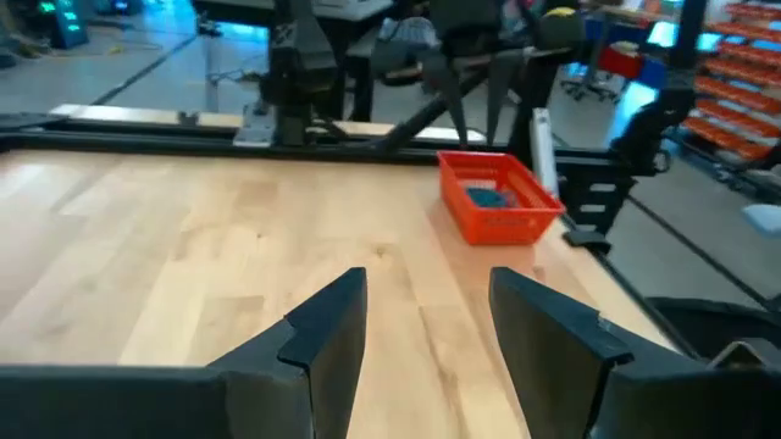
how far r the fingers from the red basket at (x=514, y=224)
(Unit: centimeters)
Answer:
About 35.2 centimeters
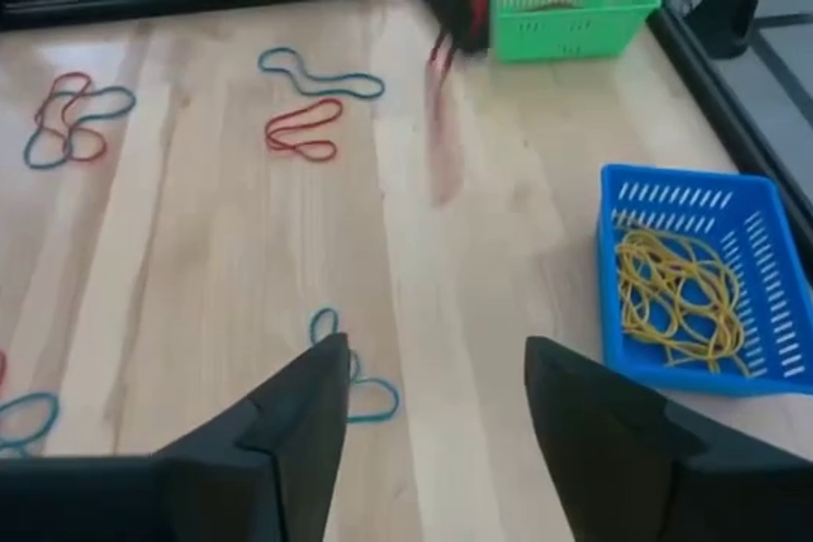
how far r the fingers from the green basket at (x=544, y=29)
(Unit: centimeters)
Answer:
About 44.5 centimeters
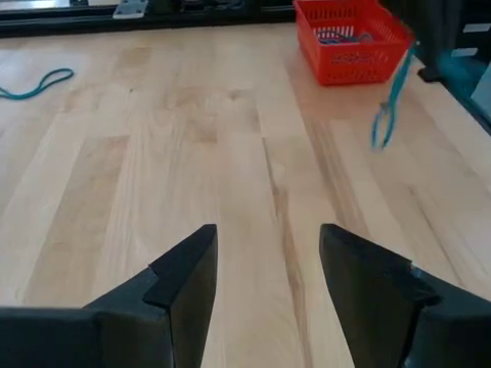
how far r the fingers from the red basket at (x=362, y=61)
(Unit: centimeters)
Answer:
About 33.9 centimeters
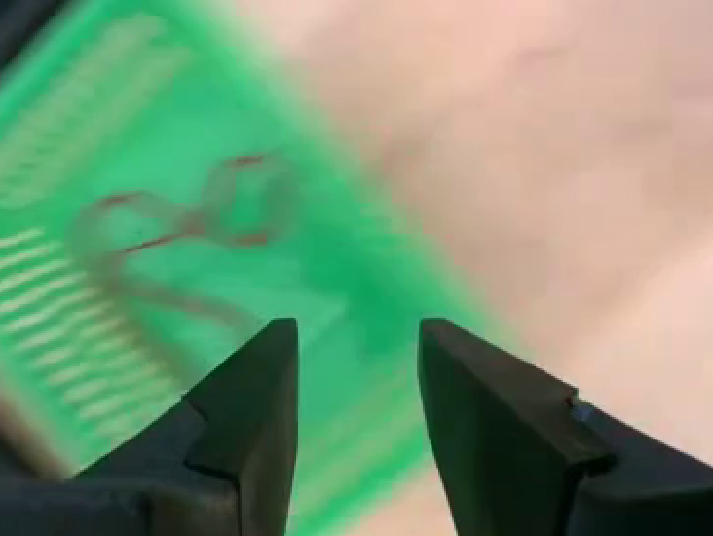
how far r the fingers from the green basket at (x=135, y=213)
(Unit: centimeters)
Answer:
About 13.8 centimeters
